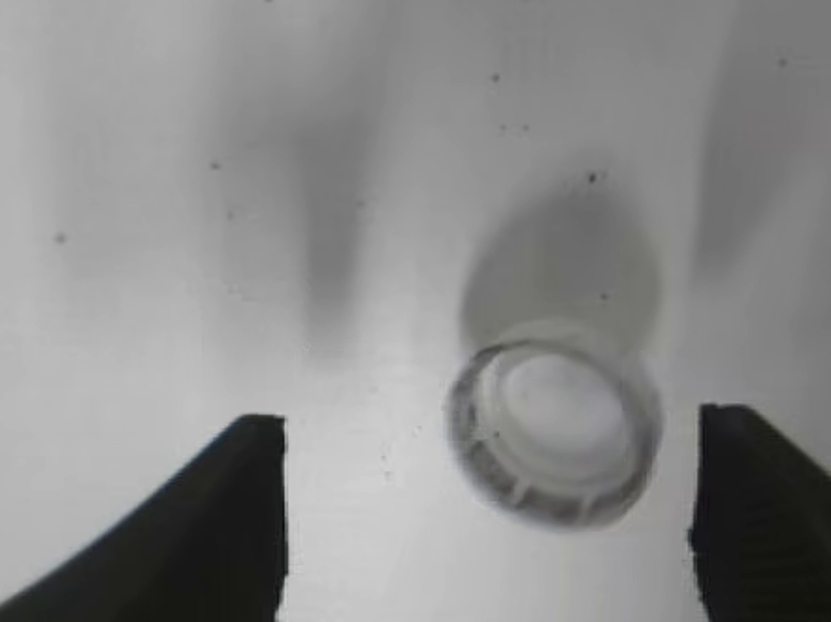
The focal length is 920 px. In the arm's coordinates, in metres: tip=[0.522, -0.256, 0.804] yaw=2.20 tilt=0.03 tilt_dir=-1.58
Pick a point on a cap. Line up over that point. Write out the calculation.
Cap: at (554, 426)
Where the gripper would land: (495, 394)
Offset right in the picture ≈ 0.009 m
Offset up in the picture ≈ -0.006 m
Picture right, in the arm's axes = (cos(yaw), sin(yaw)) = (cos(2.20), sin(2.20)) = (-0.589, 0.808)
Picture up, in the arm's axes = (-sin(yaw), cos(yaw)) = (-0.808, -0.589)
Move = offset right × picture right + offset up × picture up = 0.009 × (-0.589, 0.808) + (-0.006) × (-0.808, -0.589) = (0.000, 0.011) m
Goal = tip + move = (0.522, -0.256) + (0.000, 0.011) = (0.522, -0.245) m
Distance to move = √(0.000² + 0.011²) = 0.011 m
Already lined up (within 0.02 m)? 0.011 < 0.02, so yes
